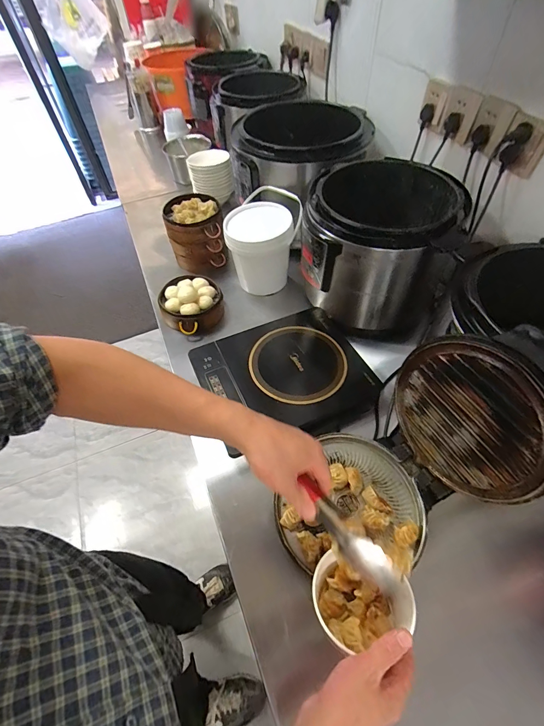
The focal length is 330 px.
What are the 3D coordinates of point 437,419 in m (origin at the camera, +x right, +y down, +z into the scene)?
(0.264, 0.090, 0.528)

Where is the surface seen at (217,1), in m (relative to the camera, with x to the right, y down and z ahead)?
(-0.312, -2.067, 1.897)

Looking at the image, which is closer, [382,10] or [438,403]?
[438,403]

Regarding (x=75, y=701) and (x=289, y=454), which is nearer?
(x=75, y=701)

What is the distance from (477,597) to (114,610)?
730 mm

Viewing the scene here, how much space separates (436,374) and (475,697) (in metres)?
0.616

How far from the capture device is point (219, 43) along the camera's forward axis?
185.9cm

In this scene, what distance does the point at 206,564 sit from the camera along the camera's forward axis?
1.219 metres

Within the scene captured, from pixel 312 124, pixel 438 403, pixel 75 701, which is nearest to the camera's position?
pixel 75 701

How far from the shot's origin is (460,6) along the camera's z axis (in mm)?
677

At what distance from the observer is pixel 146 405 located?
35.1 cm

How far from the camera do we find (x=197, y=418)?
0.355 meters

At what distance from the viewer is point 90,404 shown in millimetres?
346

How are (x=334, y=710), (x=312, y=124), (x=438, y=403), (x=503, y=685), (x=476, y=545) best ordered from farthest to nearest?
(x=312, y=124), (x=476, y=545), (x=503, y=685), (x=438, y=403), (x=334, y=710)

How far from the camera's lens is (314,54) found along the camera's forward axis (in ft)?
4.051

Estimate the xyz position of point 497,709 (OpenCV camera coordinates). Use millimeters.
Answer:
(398, 611, 585)

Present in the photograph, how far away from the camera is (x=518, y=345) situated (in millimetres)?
432

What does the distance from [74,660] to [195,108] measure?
197.5 cm

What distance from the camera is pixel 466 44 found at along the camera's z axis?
2.288 ft

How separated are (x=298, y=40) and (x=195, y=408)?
1.623m

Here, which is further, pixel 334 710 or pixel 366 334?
pixel 366 334

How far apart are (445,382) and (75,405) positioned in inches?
19.45

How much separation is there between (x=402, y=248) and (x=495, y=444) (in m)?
0.384
